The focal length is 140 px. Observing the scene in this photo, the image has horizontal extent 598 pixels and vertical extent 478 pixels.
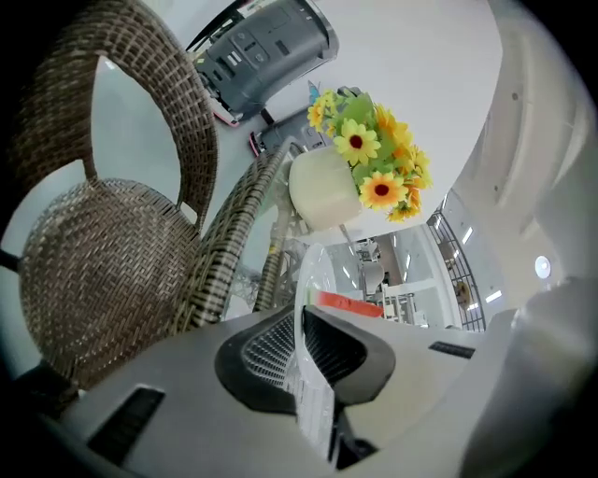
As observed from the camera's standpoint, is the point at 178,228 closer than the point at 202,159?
No

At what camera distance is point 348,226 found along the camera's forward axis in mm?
2891

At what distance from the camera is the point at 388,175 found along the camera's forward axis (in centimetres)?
8.2

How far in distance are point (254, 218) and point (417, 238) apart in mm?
5494

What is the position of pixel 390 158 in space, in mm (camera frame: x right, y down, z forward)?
(76, -67, 99)

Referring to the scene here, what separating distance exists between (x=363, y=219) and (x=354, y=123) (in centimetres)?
291.1

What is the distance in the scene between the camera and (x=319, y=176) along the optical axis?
0.149m

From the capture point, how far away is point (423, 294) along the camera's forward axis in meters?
3.174

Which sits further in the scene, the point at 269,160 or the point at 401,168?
the point at 269,160

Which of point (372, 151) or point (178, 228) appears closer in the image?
point (372, 151)

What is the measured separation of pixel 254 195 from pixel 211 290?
0.250ft

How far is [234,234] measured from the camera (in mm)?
84

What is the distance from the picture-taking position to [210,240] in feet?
0.308

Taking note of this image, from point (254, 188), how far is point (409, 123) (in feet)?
7.213

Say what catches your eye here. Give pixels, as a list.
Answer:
- watermelon (348, 303)
- plate (307, 275)

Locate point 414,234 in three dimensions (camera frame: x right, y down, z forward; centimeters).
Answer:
(392.2, -8.1, 407.6)

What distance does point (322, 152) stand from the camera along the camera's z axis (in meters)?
0.158

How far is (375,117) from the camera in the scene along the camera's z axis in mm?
94
